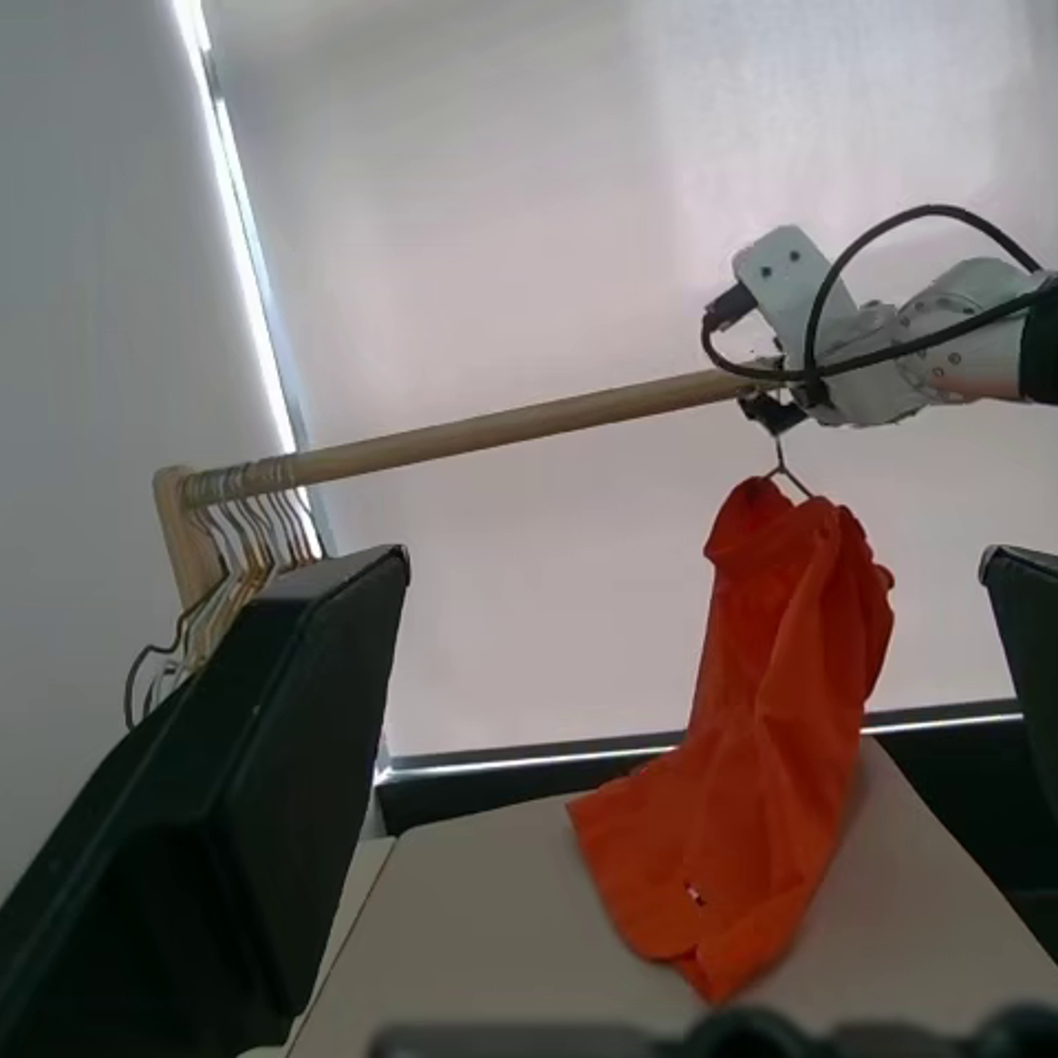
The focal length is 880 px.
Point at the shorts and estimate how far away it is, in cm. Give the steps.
Location: (759, 750)
Endpoints: (638, 956), (858, 526)
Size in pixels = √((858 − 638)² + (956 − 526)²) = 483 px
True size ≈ 29.2 cm
Distance from the camera = focal length × true size ÷ size in pixels = 880 × 29.2 ÷ 483 = 53.2 cm
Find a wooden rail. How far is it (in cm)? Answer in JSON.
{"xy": [501, 422], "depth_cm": 70.4}
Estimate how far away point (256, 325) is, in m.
1.38
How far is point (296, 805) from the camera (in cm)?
7.1
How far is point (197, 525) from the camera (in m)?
0.70
